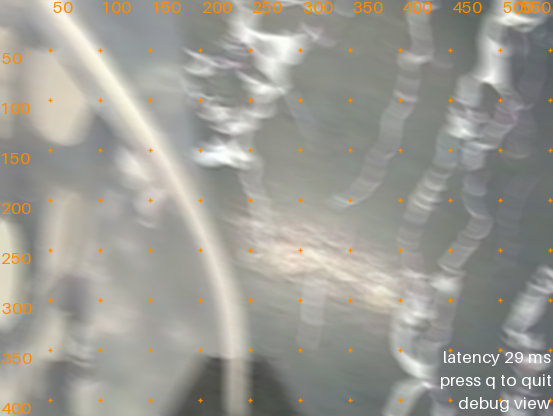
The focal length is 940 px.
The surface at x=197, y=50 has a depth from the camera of 15.3 inches.
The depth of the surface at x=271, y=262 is 15.2 inches.
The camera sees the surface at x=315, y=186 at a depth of 15.6 inches.
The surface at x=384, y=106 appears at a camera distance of 16.0 inches.
